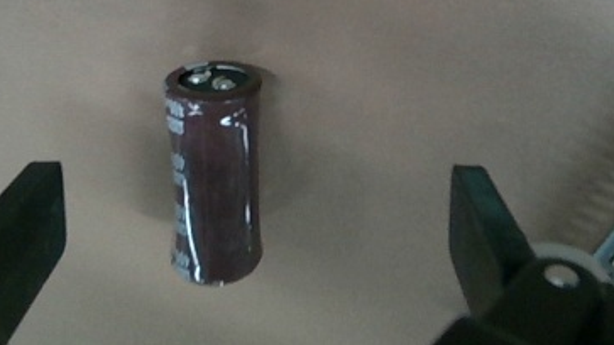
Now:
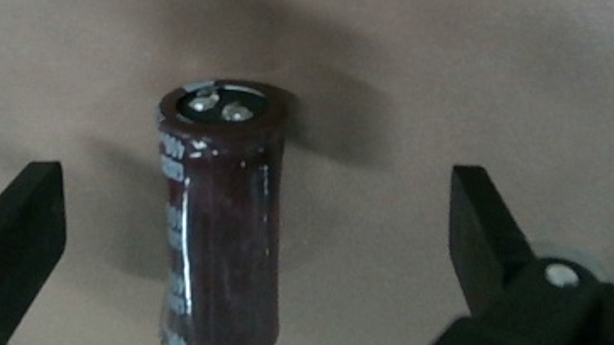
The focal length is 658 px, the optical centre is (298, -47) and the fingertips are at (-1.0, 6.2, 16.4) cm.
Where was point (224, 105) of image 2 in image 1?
[213, 78]
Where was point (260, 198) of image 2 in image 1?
[242, 147]
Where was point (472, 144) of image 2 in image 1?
[413, 109]
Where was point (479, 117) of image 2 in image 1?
[416, 87]
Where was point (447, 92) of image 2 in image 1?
[390, 67]
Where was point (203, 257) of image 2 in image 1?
[199, 192]
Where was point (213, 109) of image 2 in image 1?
[206, 81]
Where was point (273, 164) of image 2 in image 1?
[251, 123]
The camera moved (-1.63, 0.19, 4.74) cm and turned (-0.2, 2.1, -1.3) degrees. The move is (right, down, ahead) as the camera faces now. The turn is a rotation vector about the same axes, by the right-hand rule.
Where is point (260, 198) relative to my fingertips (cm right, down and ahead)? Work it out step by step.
Same point in image 1: (242, 147)
Lens distortion: small
Without the rotation = (242, 147) rotated by (0.2, -2.1, 1.3) degrees = (213, 144)
Parallax in y = 144 - 198 = -54 px
Pixels from centre = 144 - (-47) = 191 px
Depth = (focal length * move down - pixels from centre * move ahead) / parallax = (658 * 0.19 - 191 * 4.74) / (-54) = (125.02 - 905.34) / (-54) = -780.32 / (-54) = 14.5 cm
Right of the camera = (x - centre x) * depth / focal length = (260 - 298) * 14.5 / 658 = -0.8 cm
Down from the camera = (y - centre y) * depth / focal length = (198 - (-47)) * 14.5 / 658 = 5.4 cm
From the fingertips = (right, down, depth) - fingertips = (-0.8, 5.4, 14.5) - (-1.0, 6.2, 16.4) = (0.2, -0.8, -1.9) cm
Between the fingers? yes
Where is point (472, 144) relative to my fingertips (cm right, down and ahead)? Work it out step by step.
Same point in image 1: (413, 109)
Lens distortion: small
Without the rotation = (413, 109) rotated by (0.2, -2.1, 1.3) degrees = (385, 108)
Parallax in x = 385 - 472 = -87 px
Pixels from centre = 385 - 298 = 87 px
Depth = (focal length * move right - pixels from centre * move ahead) / parallax = (658 * (-1.63) - 87 * 4.74) / (-87) = (-1072.54 - 412.38) / (-87) = -1484.92 / (-87) = 17.1 cm
Right of the camera = (x - centre x) * depth / focal length = (472 - 298) * 17.1 / 658 = 4.5 cm
Down from the camera = (y - centre y) * depth / focal length = (144 - (-47)) * 17.1 / 658 = 5.0 cm
From the fingertips = (right, down, depth) - fingertips = (4.5, 5.0, 17.1) - (-1.0, 6.2, 16.4) = (5.5, -1.2, 0.7) cm
Between the fingers? no
